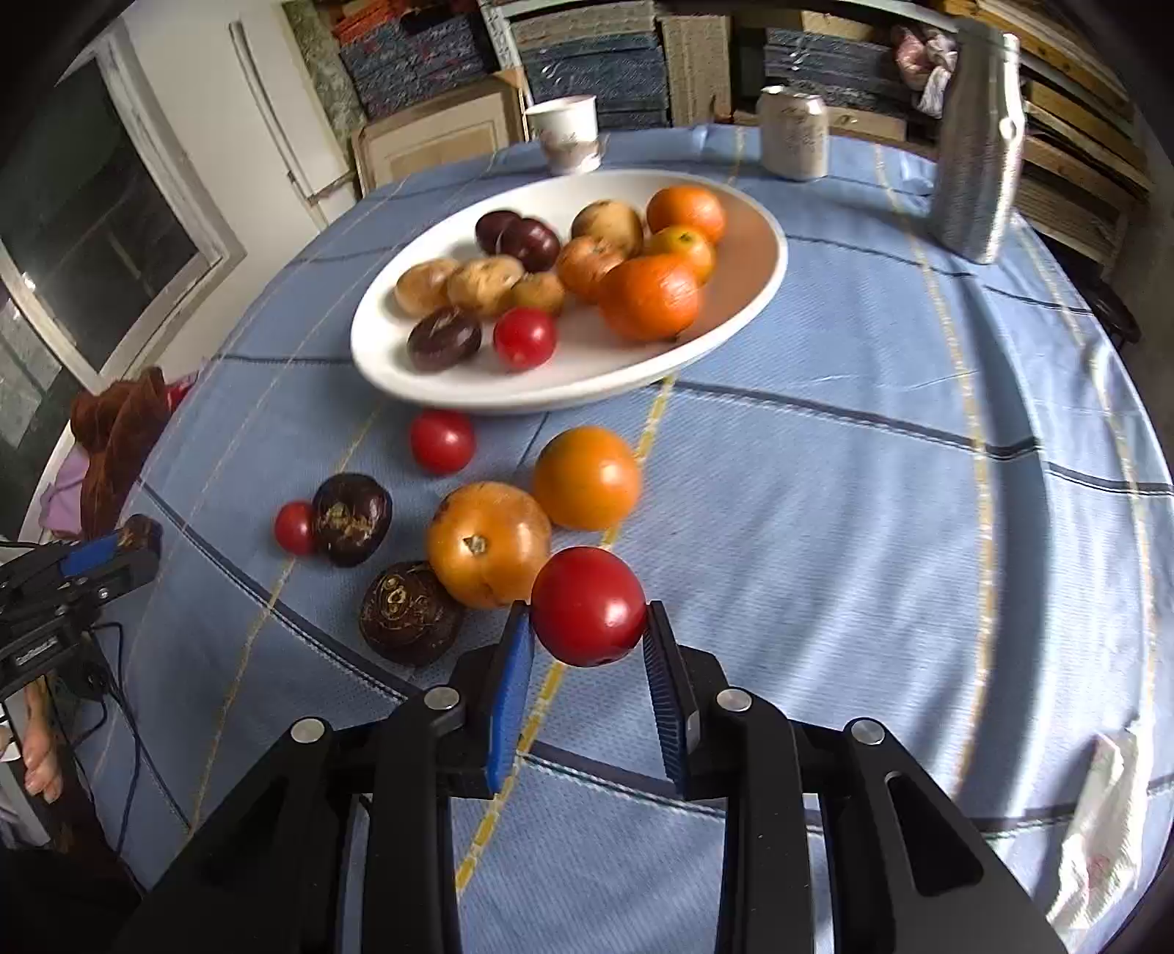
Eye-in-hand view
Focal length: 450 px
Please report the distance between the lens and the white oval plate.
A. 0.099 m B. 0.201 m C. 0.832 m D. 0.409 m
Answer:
B. 0.201 m
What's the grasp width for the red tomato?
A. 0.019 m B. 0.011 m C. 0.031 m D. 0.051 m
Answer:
C. 0.031 m
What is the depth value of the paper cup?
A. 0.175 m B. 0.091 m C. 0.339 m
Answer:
C. 0.339 m
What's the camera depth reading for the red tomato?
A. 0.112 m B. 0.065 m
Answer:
A. 0.112 m
